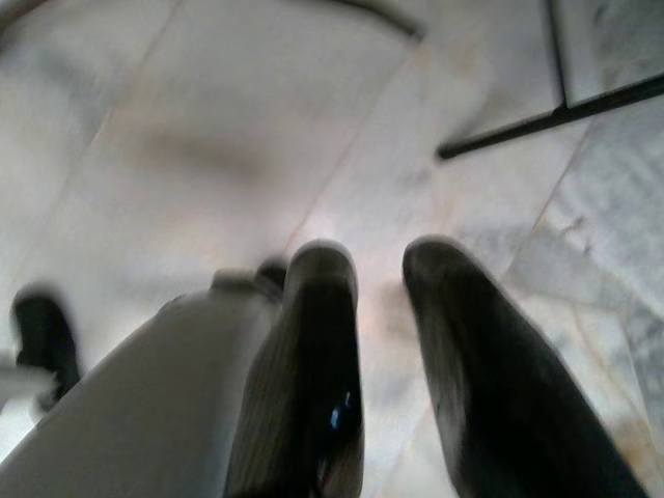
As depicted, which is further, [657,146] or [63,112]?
[657,146]

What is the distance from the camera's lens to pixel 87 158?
1.964 ft

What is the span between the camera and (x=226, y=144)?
1.992 feet

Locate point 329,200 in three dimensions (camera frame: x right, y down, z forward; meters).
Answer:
(-0.006, -0.066, 0.623)

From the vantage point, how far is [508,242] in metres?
0.66

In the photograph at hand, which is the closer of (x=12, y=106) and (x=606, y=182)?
(x=12, y=106)

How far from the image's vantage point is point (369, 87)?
618 millimetres

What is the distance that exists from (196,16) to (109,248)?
1.180ft

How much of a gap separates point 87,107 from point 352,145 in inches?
15.19

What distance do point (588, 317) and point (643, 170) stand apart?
0.26 m

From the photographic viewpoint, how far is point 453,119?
24.84 inches

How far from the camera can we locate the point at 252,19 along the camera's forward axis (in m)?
0.60

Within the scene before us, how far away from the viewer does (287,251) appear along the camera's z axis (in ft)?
2.04

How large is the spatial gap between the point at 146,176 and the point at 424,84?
432mm

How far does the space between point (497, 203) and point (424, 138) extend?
0.506 feet

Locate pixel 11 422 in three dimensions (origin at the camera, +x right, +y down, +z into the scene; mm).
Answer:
(-470, 260, 608)

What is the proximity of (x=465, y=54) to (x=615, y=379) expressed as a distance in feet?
1.92

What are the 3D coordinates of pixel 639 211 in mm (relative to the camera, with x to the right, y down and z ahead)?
(500, -55, 677)

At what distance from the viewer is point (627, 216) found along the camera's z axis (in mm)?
674

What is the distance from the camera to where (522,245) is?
0.66 meters
